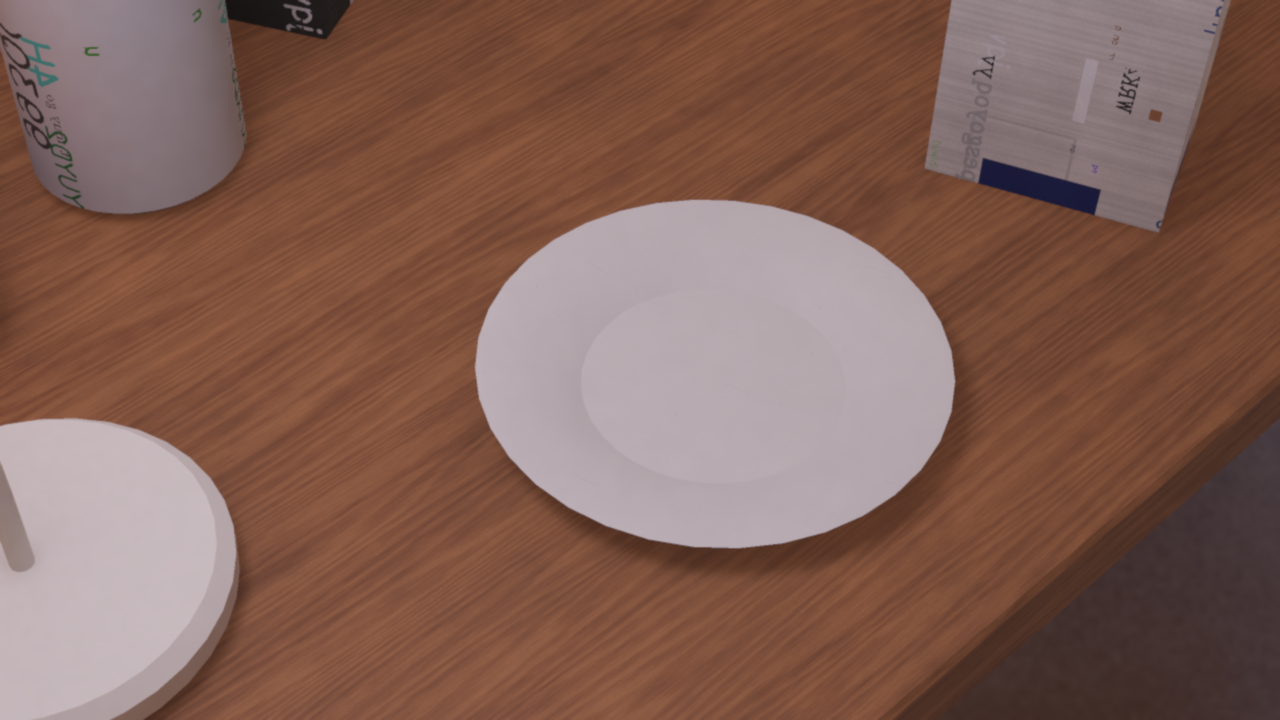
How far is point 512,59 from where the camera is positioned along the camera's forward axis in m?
0.769

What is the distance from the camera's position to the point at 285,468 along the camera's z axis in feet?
2.045

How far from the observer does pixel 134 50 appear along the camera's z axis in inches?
25.49

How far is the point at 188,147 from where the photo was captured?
68.6 centimetres

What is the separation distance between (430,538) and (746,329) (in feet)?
0.436

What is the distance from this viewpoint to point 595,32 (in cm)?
78.2

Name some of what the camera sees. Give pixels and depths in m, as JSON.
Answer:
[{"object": "plate", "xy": [715, 373], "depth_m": 0.649}]

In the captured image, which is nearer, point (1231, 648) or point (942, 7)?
point (942, 7)

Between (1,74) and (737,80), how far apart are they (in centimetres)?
28.3

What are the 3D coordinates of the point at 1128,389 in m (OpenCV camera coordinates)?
(0.162, 0.010, 0.653)

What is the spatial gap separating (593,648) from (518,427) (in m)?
0.079

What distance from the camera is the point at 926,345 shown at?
647 millimetres

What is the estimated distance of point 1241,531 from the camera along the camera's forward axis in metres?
1.725

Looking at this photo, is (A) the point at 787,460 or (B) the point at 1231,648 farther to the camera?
(B) the point at 1231,648

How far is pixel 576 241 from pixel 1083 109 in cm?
18.1

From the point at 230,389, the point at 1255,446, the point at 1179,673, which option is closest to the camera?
the point at 230,389

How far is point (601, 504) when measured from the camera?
0.598 m

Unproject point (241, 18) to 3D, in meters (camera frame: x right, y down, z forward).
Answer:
(-0.158, -0.135, 0.780)
